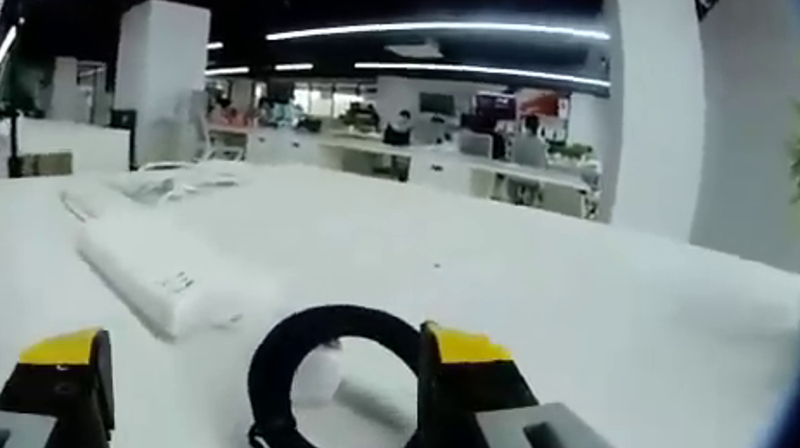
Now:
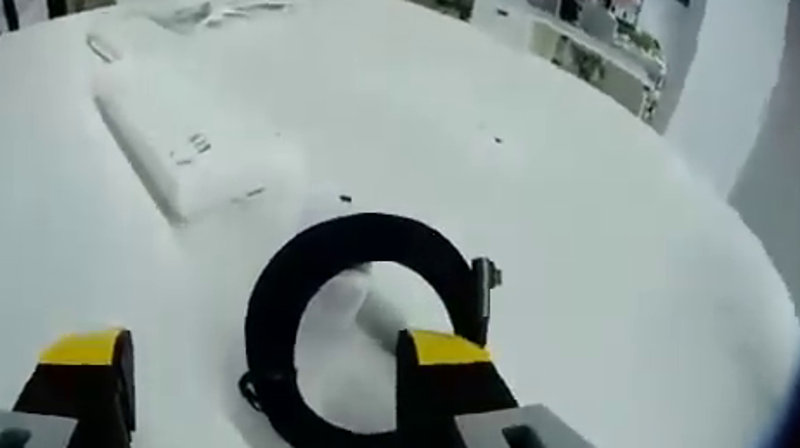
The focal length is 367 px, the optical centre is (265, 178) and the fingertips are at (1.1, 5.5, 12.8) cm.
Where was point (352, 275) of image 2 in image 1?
[331, 354]
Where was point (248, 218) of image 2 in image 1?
[231, 338]
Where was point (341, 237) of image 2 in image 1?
[323, 319]
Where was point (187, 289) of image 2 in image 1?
[183, 386]
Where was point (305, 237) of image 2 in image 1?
[291, 320]
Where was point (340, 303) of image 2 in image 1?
[322, 379]
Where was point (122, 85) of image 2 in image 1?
[105, 236]
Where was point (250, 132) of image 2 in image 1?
[226, 269]
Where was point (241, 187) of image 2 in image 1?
[224, 313]
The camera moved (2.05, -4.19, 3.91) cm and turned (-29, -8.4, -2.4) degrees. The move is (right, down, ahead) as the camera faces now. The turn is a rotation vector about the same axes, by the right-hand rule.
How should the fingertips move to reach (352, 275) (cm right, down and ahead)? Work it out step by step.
Match in image 1: (331, 354)
Lens distortion: too large to triangulate
Depth ≈ 13.6 cm
Right of the camera ≈ 3.4 cm
Down from the camera ≈ 3.8 cm
Offset = (right, down, depth) − fingertips = (3.4, 3.8, 13.6) − (1.1, 5.5, 12.8) = (2.3, -1.7, 0.8) cm
Between the fingers? maybe
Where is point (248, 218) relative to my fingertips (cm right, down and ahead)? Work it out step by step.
Match in image 1: (231, 338)
Lens distortion: too large to triangulate
Depth ≈ 21.6 cm
Right of the camera = (x − centre x) × depth ÷ focal length = (248 − 265) × 21.6 ÷ 367 = -1.0 cm
Down from the camera = (y − centre y) × depth ÷ focal length = (218 − 178) × 21.6 ÷ 367 = 2.4 cm
Offset = (right, down, depth) − fingertips = (-1.0, 2.4, 21.6) − (1.1, 5.5, 12.8) = (-2.1, -3.1, 8.8) cm
Between the fingers? no
